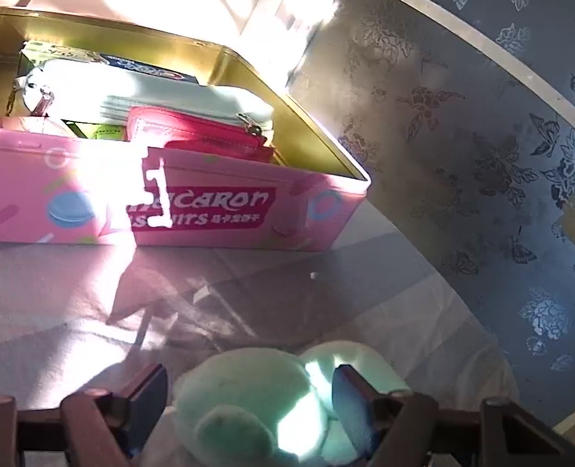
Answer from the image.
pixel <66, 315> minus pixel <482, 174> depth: -34.0 cm
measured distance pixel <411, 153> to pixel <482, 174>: 10.6 cm
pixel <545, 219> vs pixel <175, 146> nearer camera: Pixel <175, 146>
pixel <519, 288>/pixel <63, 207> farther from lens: Pixel <519, 288>
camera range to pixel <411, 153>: 59.3 cm
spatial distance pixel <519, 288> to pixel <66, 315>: 54.3 cm
